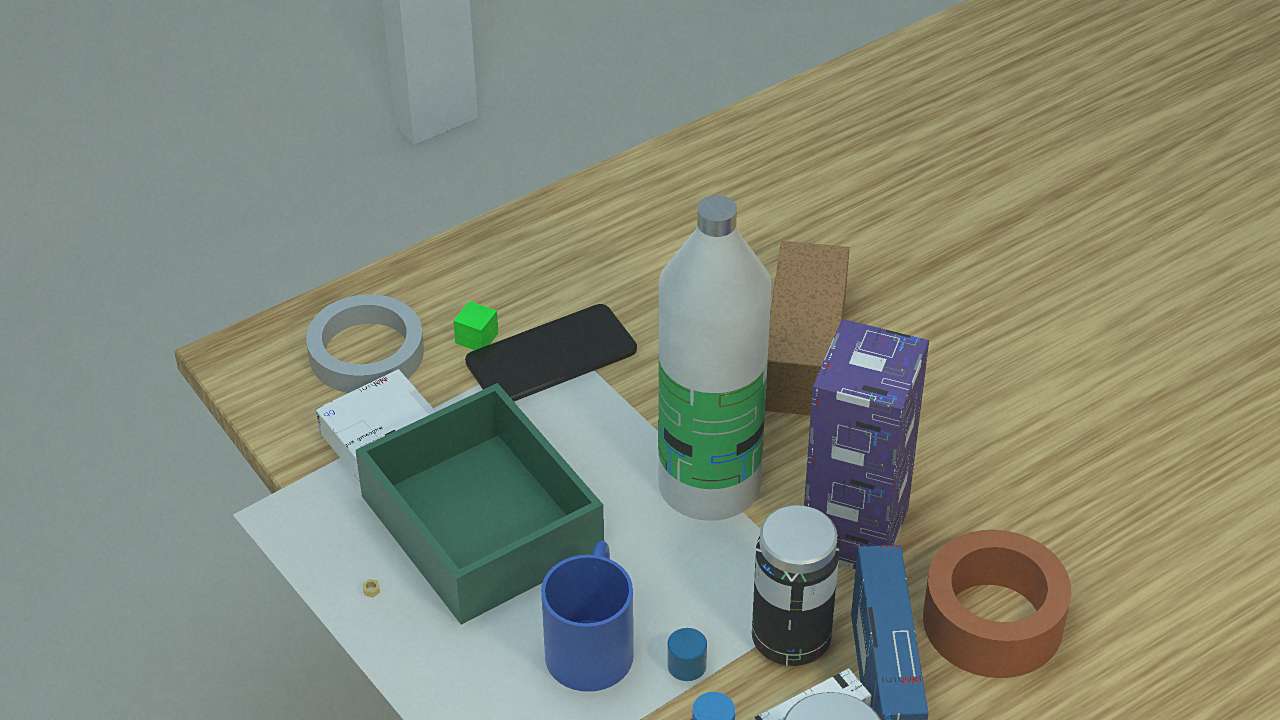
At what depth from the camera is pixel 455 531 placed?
1860 millimetres

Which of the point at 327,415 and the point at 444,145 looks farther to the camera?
the point at 444,145

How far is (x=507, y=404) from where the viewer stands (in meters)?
1.886

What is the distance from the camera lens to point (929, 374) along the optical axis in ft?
6.538

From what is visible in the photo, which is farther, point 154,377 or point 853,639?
point 154,377

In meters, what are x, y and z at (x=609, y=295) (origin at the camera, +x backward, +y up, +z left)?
(-2.066, 0.060, 0.028)

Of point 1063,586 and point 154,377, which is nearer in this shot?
point 1063,586

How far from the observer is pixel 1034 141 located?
7.284ft

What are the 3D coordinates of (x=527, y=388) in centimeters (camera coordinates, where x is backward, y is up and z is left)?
(-196.9, -2.5, 10.0)

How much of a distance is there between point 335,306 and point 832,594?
1.872 ft

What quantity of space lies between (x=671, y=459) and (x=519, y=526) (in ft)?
0.464

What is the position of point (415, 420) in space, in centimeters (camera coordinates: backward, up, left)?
(-191.3, -5.2, 19.3)

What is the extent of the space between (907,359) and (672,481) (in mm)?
247

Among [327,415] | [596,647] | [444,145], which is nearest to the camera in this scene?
[596,647]

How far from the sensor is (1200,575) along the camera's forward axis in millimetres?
1829

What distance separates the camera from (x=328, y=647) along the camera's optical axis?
2.593 m

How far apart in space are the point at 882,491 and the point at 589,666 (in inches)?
10.57

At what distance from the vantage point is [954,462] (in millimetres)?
1918

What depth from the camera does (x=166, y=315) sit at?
2985 mm

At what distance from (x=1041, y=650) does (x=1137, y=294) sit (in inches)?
17.87

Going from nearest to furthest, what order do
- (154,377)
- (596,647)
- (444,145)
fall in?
(596,647) → (154,377) → (444,145)

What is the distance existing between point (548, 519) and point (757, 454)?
0.184 meters

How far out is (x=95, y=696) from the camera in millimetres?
2546
